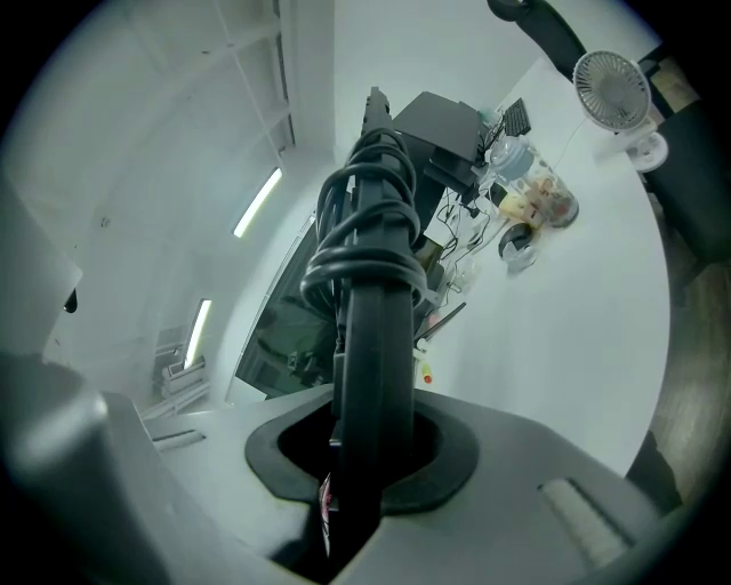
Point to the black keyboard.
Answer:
(517, 118)

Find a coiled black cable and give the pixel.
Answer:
[363,270]

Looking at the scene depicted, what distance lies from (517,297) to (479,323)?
101 millimetres

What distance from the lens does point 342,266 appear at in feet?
0.22

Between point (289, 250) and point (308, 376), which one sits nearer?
point (308, 376)

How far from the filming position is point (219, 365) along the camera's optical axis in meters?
2.65

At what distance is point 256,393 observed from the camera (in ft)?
8.85

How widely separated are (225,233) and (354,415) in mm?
3884

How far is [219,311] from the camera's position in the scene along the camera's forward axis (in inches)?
107.18

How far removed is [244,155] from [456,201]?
332.4cm

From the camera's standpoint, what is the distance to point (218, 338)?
2.69 metres

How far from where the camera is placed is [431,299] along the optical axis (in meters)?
0.59

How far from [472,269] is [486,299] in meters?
0.14

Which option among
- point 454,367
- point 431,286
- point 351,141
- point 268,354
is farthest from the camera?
point 351,141

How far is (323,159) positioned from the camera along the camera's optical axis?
308.4cm

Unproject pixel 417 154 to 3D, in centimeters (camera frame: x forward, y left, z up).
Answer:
(81.8, -30.1, 81.0)

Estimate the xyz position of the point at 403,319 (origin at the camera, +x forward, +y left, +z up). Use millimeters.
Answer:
(64, -15, -10)

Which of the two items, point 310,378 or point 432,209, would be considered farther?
point 432,209

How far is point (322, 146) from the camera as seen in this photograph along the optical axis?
285.4 cm

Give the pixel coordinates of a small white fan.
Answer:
(617,88)

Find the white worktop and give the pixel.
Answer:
(571,320)
